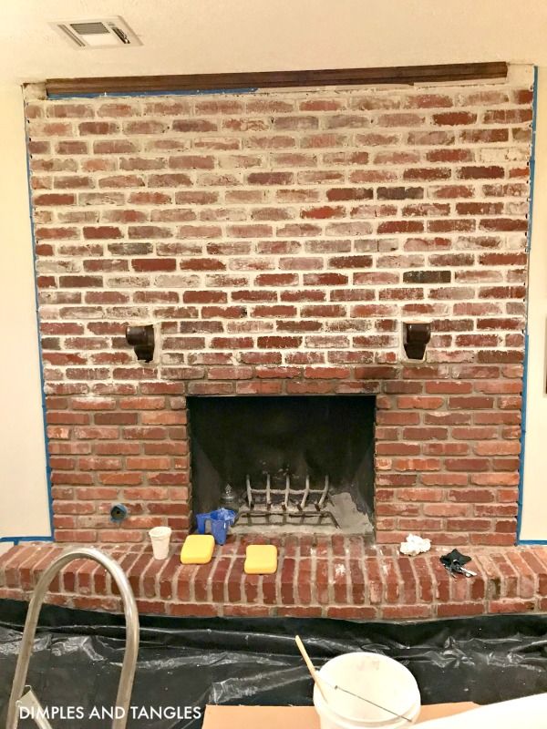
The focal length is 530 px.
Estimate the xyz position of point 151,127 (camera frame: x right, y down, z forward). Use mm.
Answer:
(-491, -958, 2148)

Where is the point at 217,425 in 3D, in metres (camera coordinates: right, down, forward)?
(-0.26, 0.28, 2.49)

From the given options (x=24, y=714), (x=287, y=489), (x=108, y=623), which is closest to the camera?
(x=24, y=714)

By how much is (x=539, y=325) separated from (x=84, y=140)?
2014mm

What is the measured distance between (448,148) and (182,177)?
1.07 metres

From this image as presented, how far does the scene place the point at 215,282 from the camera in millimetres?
2215

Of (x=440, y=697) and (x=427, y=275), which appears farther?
(x=427, y=275)

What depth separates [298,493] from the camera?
254 centimetres

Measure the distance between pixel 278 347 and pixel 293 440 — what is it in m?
0.51

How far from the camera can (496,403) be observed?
2221mm

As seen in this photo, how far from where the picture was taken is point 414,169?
6.97 feet

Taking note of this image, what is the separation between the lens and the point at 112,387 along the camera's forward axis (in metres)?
2.29

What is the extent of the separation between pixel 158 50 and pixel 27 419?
5.21ft

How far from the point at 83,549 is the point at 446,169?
1.88 meters

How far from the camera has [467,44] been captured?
6.12ft

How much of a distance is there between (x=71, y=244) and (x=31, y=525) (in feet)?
4.15

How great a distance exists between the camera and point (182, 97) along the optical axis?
2.13 metres

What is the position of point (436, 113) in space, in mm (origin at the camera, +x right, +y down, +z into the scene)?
(640, -988, 2096)

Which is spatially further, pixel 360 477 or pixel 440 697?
pixel 360 477

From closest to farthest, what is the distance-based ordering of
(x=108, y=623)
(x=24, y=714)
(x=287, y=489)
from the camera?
(x=24, y=714), (x=108, y=623), (x=287, y=489)

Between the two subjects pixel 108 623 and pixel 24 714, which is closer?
pixel 24 714

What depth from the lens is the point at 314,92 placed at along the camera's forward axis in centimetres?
211

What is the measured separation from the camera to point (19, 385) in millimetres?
2342
